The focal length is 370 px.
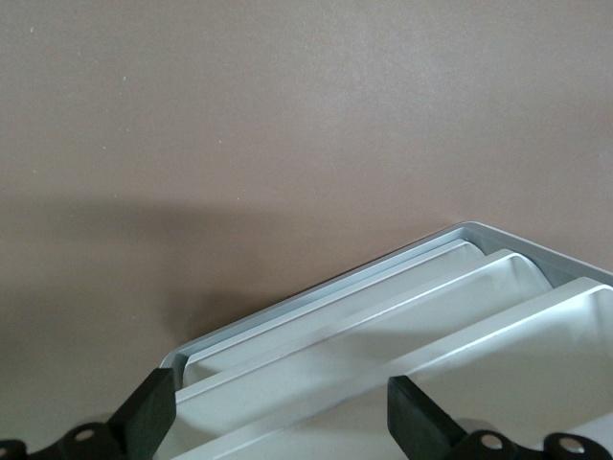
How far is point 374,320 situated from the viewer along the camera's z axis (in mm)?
231

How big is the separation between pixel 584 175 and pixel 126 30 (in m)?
0.381

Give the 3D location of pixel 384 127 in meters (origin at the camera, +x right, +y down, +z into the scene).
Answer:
(0.059, -0.083, 0.291)

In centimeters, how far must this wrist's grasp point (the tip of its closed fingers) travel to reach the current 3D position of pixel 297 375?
7.2

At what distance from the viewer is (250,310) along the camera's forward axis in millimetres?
324

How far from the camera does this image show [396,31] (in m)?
0.272

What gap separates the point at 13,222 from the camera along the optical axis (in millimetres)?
284

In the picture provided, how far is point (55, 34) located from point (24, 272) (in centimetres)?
18.2

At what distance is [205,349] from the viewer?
31.1 cm

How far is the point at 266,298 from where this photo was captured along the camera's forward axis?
32.2 centimetres

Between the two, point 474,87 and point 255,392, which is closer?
point 255,392

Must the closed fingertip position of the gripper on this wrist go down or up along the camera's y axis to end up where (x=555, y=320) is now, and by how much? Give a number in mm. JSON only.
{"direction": "up", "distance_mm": 24}

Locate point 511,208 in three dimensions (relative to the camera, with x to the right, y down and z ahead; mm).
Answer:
(175, -22, 320)

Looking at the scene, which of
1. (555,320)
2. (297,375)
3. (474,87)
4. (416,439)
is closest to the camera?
(416,439)

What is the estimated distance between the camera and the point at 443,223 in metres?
0.318

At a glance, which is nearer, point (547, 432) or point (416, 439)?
point (416, 439)

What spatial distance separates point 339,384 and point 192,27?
0.826ft

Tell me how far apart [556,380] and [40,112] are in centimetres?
35.4

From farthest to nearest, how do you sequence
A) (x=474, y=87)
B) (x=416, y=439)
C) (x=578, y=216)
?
(x=578, y=216)
(x=474, y=87)
(x=416, y=439)

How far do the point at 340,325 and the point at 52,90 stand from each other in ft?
0.851

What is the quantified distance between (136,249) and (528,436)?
28.6 centimetres

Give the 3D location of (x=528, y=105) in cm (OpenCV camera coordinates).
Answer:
(17.6, -10.3, 29.6)

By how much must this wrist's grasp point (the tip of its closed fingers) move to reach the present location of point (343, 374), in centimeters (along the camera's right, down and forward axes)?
(3.1, 2.5, 6.7)

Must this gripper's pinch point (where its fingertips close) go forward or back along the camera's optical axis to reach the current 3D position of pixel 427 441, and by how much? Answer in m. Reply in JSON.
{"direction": "back", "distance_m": 0.062}

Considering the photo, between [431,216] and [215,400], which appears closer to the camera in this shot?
[215,400]

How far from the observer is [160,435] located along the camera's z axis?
0.136 meters

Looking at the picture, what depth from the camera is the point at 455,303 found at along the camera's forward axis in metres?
0.230
